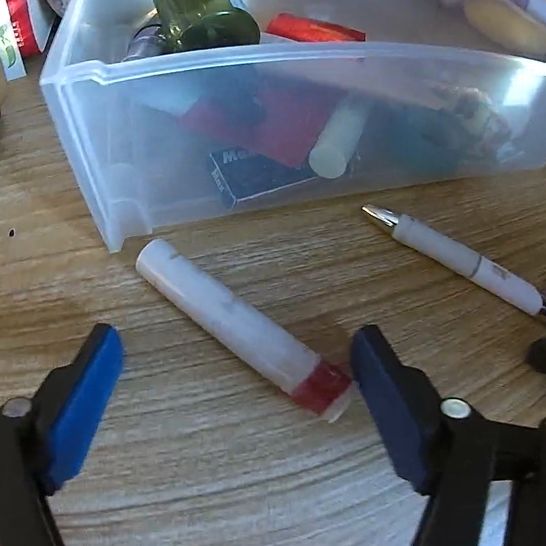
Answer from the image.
How wide should I open the fingers to get around the white tube at (250, 334)?
1.5 centimeters
checking depth order, the green bottle or the white tube at (250, 334) nearer the camera?
the white tube
What's the depth to the pen at (406, 230)?
14.5 centimeters
